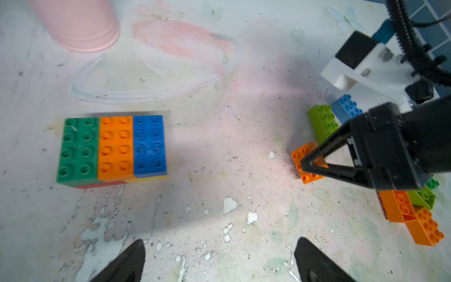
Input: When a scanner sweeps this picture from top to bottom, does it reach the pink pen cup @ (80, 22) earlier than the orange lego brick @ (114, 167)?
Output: yes
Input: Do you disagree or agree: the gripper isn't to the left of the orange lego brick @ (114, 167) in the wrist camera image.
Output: agree
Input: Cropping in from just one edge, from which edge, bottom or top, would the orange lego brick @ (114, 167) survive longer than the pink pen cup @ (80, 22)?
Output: top
